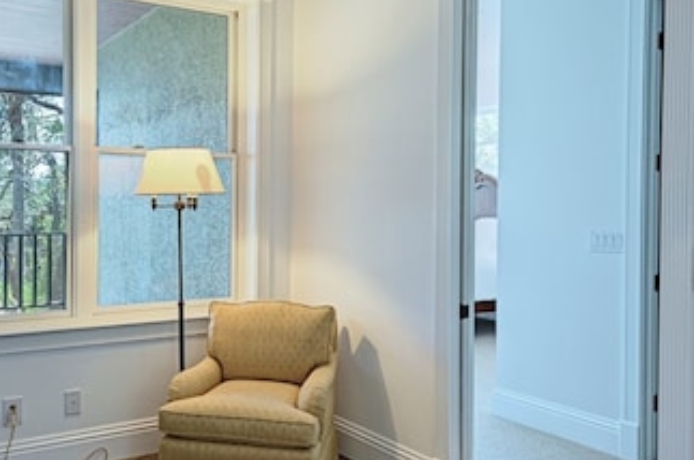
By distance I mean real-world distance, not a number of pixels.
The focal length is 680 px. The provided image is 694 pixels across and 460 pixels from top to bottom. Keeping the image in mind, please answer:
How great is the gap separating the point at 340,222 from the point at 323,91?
2.37 feet

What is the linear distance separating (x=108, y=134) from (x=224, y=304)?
3.49ft

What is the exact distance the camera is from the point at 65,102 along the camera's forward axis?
3310 millimetres

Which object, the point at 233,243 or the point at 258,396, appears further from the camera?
the point at 233,243

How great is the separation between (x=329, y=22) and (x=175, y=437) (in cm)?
226

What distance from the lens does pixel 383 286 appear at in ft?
11.0

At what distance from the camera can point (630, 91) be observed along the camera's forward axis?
3814mm

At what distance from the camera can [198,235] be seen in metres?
3.75

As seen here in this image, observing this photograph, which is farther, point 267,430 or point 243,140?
point 243,140

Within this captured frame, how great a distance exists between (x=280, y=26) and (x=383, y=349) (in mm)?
1882

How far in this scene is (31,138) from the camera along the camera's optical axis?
10.5 feet

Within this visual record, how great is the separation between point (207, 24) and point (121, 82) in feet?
2.09

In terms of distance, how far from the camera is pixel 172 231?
3.67m

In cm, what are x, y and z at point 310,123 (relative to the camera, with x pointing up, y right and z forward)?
(58, -22, 382)

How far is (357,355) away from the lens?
3530 millimetres

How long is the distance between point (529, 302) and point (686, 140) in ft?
7.39

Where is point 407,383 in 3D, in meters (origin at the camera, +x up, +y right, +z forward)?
(-0.72, 0.27, 3.22)

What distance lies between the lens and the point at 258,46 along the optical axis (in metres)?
3.82

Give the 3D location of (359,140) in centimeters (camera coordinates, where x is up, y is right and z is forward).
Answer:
(44, 5, 350)

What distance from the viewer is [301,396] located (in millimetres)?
2908
